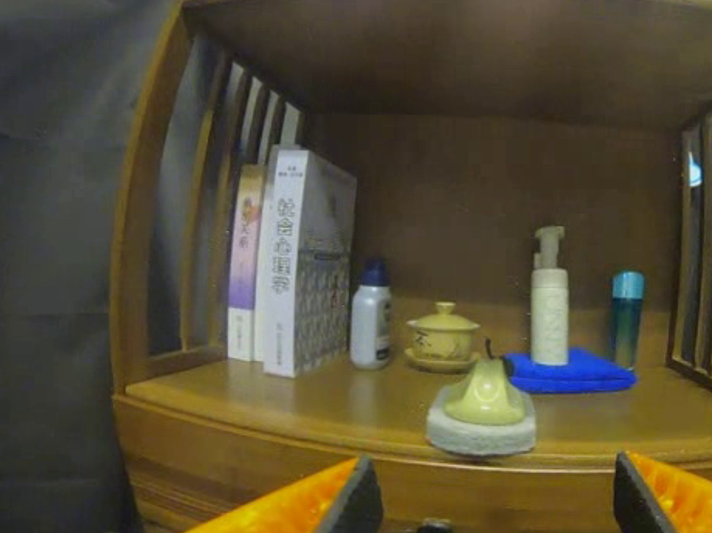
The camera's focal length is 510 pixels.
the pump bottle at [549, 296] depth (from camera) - 21.6 inches.
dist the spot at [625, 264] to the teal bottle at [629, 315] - 4.9 inches.
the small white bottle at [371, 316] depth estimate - 21.7 inches.
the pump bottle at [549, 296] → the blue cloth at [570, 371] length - 4.4 inches.
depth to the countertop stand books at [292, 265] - 19.5 inches.
